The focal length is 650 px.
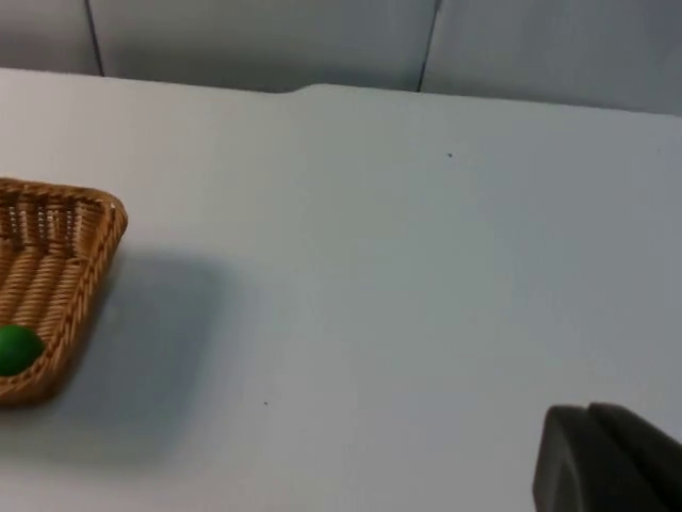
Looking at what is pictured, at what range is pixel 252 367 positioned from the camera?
1.718ft

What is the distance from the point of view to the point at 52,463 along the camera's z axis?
45.9 centimetres

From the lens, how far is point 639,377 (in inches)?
21.59

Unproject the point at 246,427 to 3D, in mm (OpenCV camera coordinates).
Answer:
(-70, 114, 488)

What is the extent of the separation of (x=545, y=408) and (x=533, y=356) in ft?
0.16

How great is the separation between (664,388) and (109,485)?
44.0 centimetres

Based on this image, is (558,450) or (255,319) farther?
(255,319)

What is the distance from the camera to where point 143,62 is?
0.81 metres

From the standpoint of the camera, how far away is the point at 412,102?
791 mm

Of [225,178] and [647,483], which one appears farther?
[225,178]

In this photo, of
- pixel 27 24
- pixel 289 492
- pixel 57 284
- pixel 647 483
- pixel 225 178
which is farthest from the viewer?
pixel 27 24

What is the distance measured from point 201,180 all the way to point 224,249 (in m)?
0.10

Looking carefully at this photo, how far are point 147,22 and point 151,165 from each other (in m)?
0.21

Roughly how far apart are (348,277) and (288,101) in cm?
28.0

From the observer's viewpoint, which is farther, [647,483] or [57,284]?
[57,284]

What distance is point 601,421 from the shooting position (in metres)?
0.11

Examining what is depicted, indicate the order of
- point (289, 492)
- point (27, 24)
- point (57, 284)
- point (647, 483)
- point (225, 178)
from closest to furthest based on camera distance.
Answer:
point (647, 483) < point (289, 492) < point (57, 284) < point (225, 178) < point (27, 24)

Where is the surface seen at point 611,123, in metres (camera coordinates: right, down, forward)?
(0.329, -0.184, 0.796)

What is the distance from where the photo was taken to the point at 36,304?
531 mm

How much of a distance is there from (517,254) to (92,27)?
56.1 centimetres

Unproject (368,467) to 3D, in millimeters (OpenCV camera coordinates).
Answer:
(21, 141, 475)

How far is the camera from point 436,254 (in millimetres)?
625

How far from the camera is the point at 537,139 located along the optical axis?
76.2 cm
